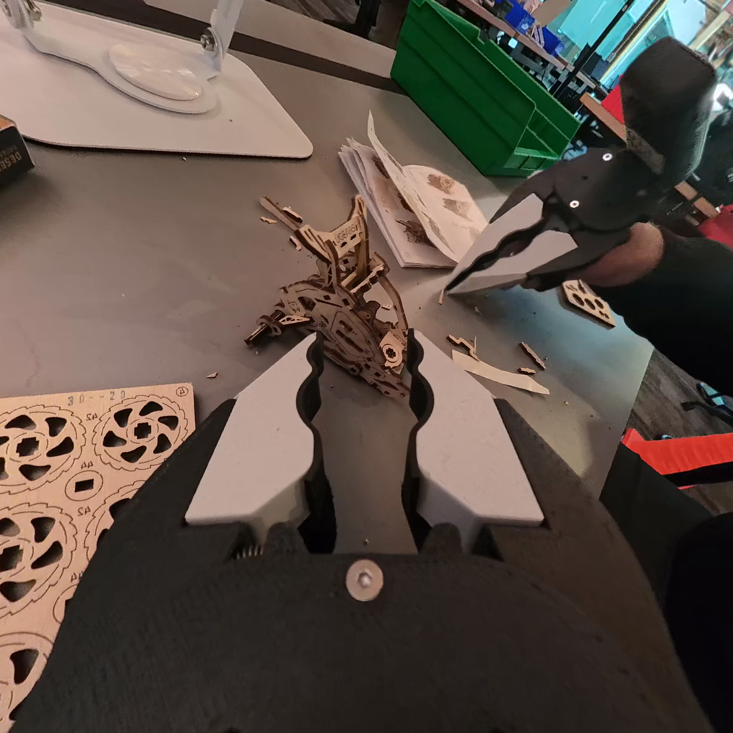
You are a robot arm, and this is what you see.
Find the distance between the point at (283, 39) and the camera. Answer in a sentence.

Relative to the camera, the point at (283, 39) sits at a depth of 42.3 centimeters.

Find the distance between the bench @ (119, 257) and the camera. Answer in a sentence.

Relative to the camera, the bench @ (119, 257) sits at a depth of 16.9 centimeters.

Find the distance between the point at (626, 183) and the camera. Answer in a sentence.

Relative to the camera, the point at (626, 183) sits at a depth of 23.1 centimeters.

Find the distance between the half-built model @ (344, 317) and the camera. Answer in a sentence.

Relative to the camera, the half-built model @ (344, 317) sits at a depth of 16.3 centimeters.

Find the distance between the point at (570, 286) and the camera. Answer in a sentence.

Relative to the camera, the point at (570, 286) sits at a depth of 41.2 centimeters.

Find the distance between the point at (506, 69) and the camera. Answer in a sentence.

Relative to the camera, the point at (506, 69) sits at a depth of 58.1 centimeters.

